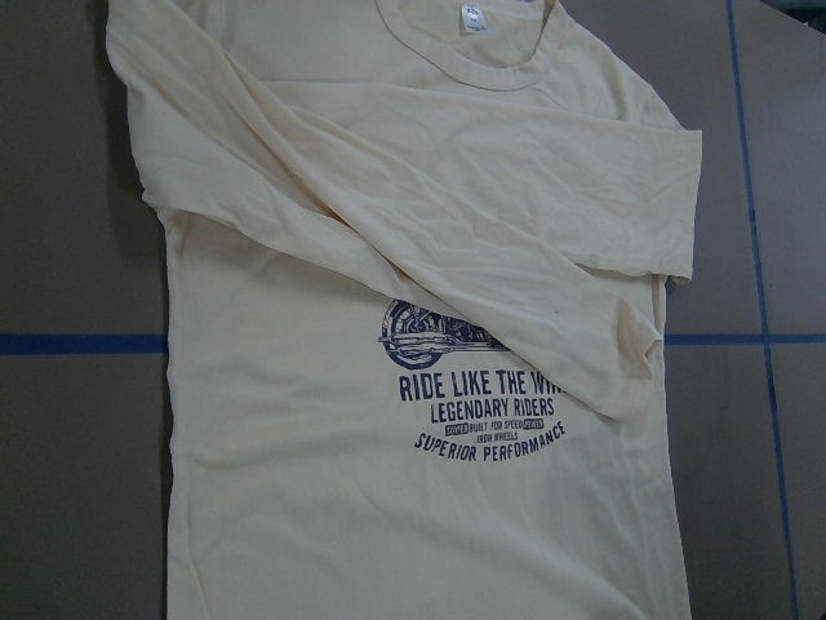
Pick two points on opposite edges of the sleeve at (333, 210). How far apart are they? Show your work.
True size ≈ 44.7 cm
Opposite edges: (121, 77), (643, 404)
Apparent size = √((643 - 121)² + (404 - 77)²) = 616 px
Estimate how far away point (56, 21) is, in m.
0.313
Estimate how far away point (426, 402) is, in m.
0.397
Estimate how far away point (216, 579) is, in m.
0.317
